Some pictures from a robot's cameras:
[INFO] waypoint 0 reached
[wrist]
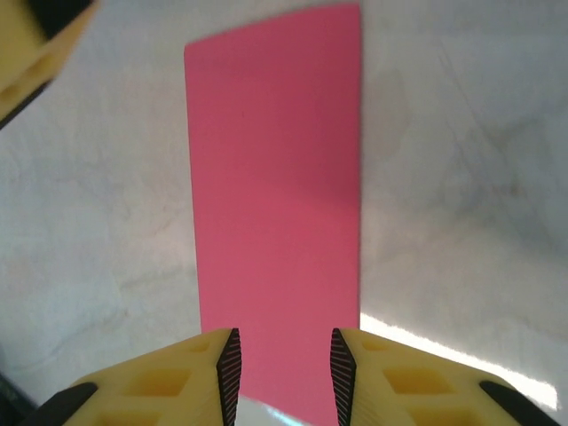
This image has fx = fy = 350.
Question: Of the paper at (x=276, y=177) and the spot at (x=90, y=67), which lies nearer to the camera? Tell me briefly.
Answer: Pretty sure it's the paper at (x=276, y=177).

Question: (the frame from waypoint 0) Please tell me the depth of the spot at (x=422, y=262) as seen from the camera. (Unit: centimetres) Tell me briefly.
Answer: It's about 13.7 cm away.

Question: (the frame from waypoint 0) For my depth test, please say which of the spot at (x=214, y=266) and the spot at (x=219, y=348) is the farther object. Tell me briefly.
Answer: The more distant is the spot at (x=214, y=266).

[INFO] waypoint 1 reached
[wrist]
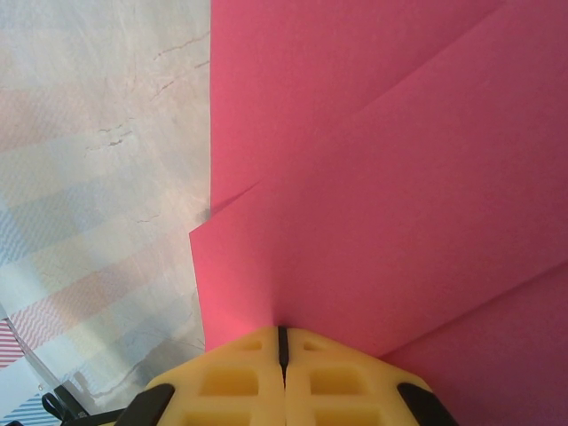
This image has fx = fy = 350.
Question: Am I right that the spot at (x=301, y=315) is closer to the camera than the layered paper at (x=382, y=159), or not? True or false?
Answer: False.

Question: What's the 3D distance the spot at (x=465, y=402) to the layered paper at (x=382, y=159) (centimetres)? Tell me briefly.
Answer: The distance is about 4.9 cm.

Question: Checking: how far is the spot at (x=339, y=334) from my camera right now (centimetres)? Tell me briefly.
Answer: Its depth is about 7.9 cm.

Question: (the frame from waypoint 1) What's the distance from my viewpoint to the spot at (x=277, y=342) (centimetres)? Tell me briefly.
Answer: Approximately 7.9 cm.

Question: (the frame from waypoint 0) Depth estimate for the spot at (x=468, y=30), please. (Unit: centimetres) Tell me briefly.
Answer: Its depth is about 11.8 cm.

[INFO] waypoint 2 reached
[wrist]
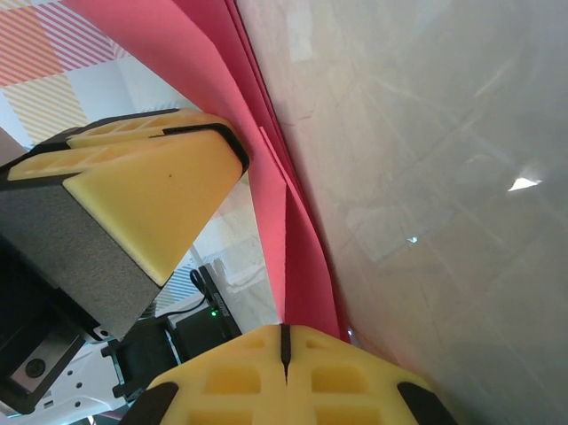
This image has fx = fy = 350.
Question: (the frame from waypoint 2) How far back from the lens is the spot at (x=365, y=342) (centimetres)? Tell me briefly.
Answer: 8.8 cm from the camera.

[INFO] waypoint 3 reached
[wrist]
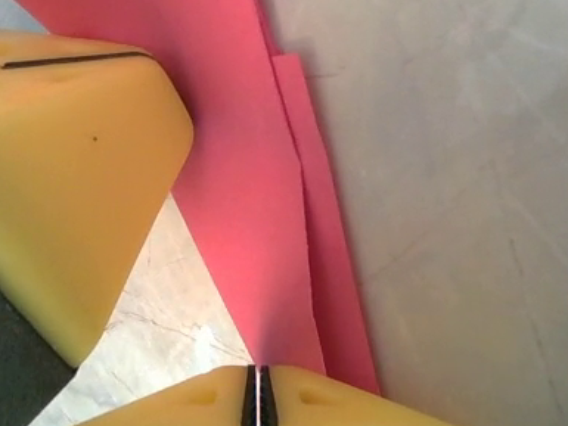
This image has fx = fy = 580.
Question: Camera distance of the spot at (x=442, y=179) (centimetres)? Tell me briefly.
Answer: 6.7 cm from the camera.

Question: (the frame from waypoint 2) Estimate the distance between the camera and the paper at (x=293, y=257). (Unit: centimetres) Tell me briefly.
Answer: I'd say 9.1 cm.

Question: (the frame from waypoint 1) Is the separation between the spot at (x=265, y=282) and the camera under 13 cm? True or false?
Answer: True.

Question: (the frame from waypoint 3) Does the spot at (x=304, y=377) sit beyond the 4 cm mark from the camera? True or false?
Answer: True.

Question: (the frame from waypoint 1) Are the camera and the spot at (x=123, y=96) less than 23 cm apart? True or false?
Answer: True.

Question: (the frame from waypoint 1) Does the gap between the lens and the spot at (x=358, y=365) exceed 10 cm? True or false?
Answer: False.

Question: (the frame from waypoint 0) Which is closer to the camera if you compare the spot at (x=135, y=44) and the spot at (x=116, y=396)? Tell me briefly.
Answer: It looks like the spot at (x=116, y=396) is nearer.

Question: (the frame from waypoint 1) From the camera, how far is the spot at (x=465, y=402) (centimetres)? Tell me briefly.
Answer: I'd estimate 6.6 cm.

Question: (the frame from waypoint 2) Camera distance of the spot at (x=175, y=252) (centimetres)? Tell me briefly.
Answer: Somewhere near 9.3 cm.

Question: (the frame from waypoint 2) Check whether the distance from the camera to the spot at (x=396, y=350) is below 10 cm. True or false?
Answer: True.

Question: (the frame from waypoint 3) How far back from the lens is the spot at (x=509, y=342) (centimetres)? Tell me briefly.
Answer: 7.1 cm or so.

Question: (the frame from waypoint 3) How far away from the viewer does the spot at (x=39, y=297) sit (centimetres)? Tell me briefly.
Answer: That's 6.7 cm.

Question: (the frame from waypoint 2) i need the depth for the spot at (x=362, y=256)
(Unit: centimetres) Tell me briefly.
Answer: Around 7.2 cm.

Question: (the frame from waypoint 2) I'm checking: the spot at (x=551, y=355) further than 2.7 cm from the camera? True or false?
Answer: True.

